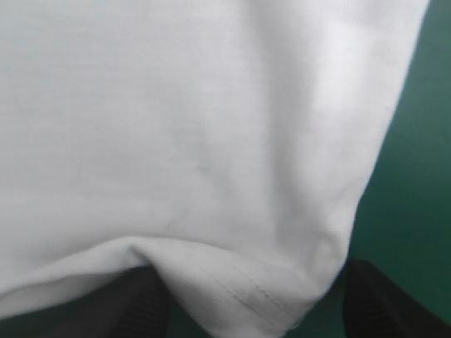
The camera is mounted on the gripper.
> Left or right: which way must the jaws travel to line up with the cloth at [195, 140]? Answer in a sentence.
From the hand's current position, the cloth at [195, 140] is to the left.
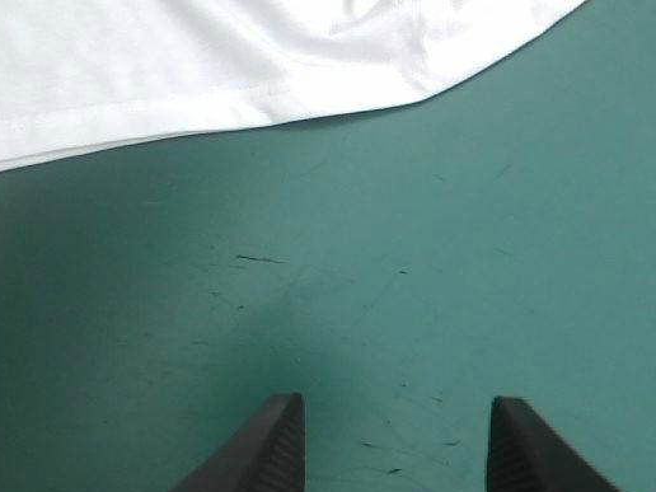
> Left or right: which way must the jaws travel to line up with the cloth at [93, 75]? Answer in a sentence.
From the hand's current position, the cloth at [93, 75] is to the left.
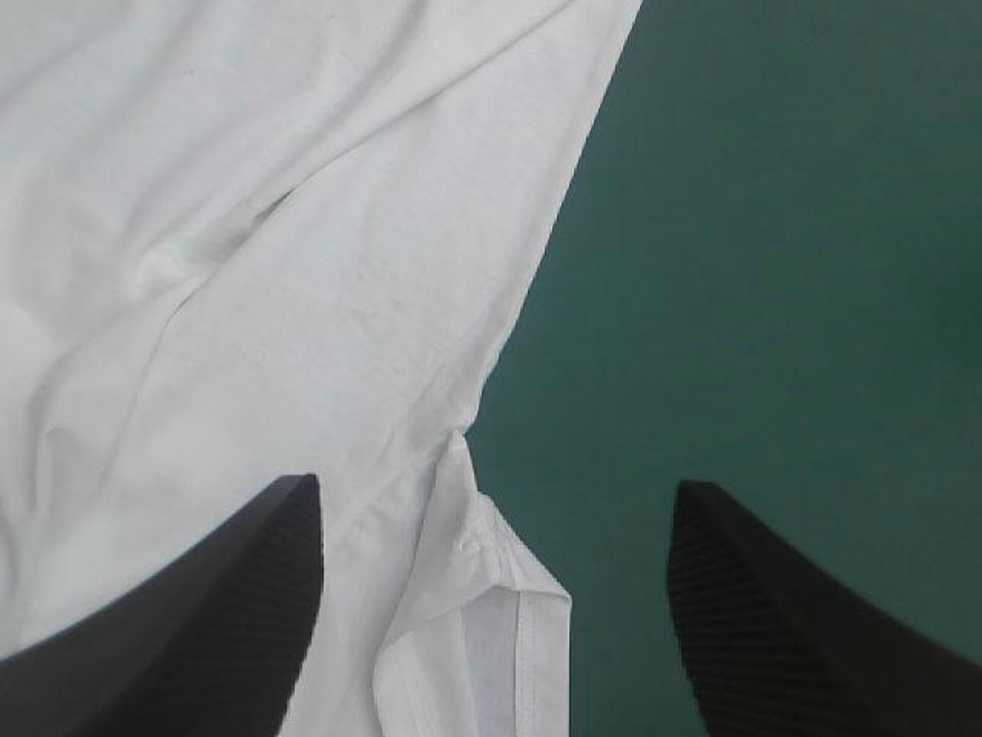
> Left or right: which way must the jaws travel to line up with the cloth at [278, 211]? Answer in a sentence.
From the hand's current position, the cloth at [278, 211] is to the left.
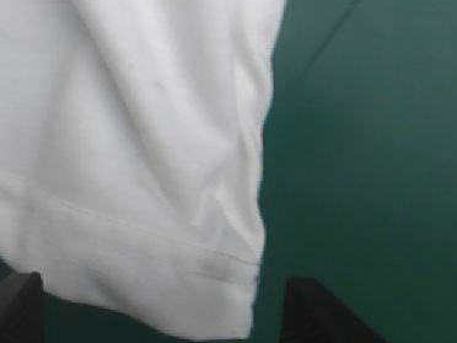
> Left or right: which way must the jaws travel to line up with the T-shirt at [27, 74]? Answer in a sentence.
From the hand's current position, the T-shirt at [27, 74] is to the left.
